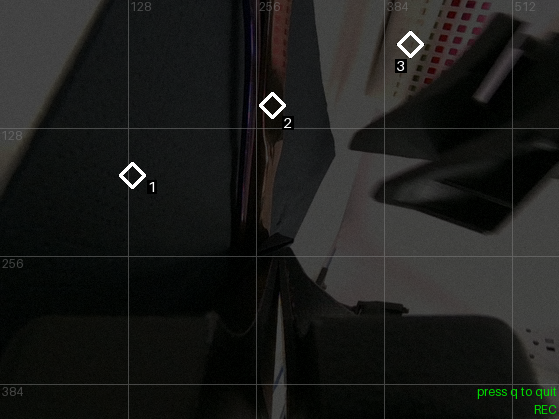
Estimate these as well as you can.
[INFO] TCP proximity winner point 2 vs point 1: point 2
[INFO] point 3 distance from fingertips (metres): 0.313
